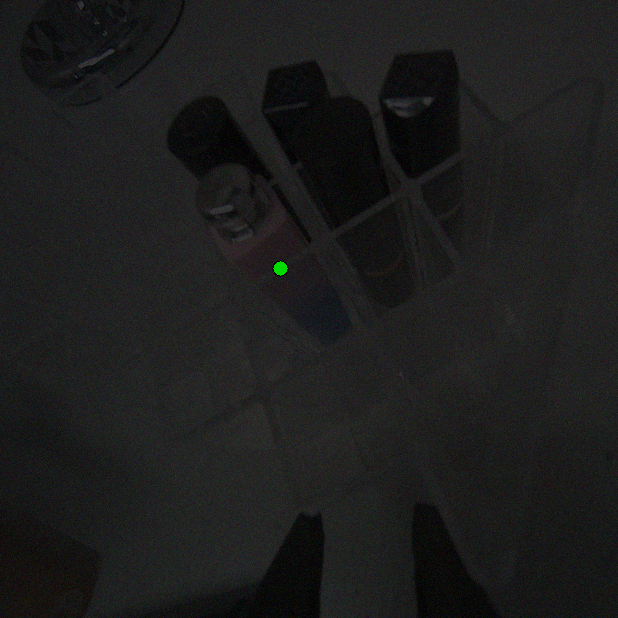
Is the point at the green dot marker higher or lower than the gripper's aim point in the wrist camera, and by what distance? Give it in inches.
up 2.3 inches
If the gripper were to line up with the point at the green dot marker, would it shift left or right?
left
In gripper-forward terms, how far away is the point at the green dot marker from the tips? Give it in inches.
1.2 inches
